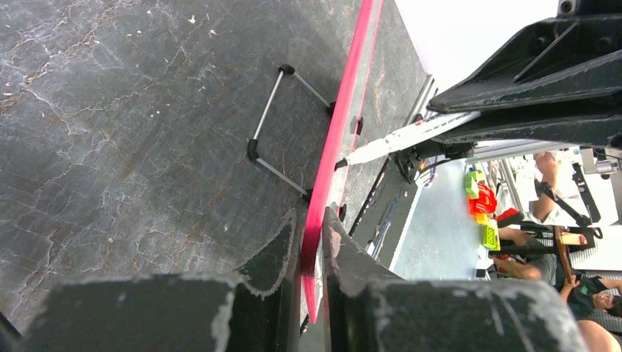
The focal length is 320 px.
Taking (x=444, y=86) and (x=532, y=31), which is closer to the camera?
(x=532, y=31)

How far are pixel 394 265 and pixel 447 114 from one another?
46.0 cm

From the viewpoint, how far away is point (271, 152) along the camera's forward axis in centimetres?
39.8

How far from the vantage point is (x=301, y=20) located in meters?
0.485

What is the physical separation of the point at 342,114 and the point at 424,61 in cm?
85.3

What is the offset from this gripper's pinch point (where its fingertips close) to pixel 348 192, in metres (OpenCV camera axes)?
(0.053, 0.006, 0.358)

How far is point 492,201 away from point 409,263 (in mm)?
541

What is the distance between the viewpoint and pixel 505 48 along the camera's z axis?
169 millimetres

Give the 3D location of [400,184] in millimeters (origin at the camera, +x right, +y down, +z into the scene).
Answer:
(169, 15, 638)

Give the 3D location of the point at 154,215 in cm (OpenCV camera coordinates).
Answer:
(-14.4, 3.5, 28.1)

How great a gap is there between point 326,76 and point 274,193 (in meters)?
0.229

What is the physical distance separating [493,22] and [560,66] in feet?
2.426

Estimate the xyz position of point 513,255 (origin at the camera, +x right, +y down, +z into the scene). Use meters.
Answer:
(2.175, 0.867, 3.469)

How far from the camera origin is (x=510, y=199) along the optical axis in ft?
4.803

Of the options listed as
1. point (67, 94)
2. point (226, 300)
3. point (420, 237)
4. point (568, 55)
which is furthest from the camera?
point (420, 237)

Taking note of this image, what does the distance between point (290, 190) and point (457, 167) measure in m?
0.689

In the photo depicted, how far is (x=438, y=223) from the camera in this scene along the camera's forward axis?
0.756m

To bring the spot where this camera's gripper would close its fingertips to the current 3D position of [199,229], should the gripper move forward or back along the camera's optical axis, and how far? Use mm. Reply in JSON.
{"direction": "forward", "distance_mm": 161}

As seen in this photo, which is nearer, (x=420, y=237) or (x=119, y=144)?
(x=119, y=144)

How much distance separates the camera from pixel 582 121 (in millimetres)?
141

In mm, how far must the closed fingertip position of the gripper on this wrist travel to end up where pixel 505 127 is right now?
104

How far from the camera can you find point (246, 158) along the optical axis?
36.6cm

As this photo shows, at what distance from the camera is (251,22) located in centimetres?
40.6

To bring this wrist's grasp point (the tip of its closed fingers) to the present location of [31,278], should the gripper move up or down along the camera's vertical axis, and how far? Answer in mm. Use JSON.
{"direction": "down", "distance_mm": 51}

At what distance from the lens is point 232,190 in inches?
13.60

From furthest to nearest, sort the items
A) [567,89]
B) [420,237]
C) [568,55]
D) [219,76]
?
[420,237], [219,76], [568,55], [567,89]

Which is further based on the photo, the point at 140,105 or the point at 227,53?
the point at 227,53
